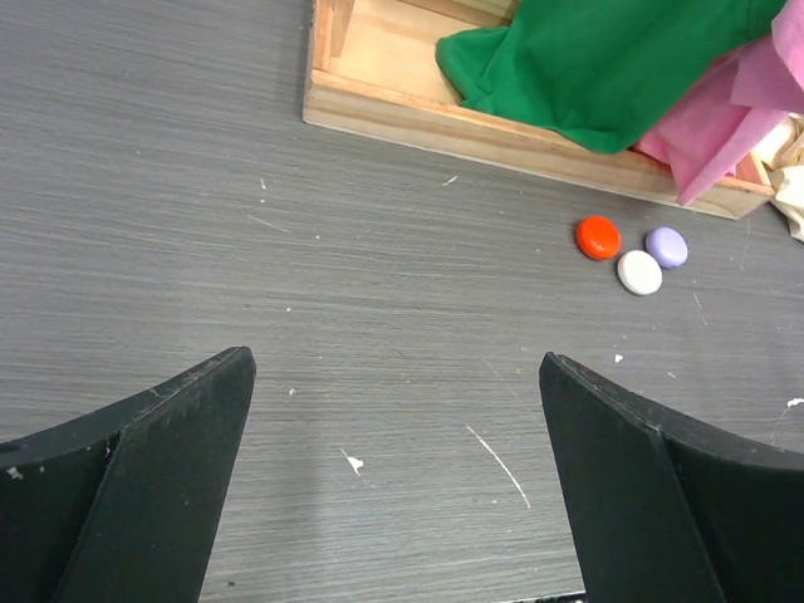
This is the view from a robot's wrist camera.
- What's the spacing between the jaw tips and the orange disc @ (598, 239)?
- About 42.0 cm.
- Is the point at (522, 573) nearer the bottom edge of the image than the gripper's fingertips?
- Yes.
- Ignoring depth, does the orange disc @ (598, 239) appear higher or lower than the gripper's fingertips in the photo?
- Higher.
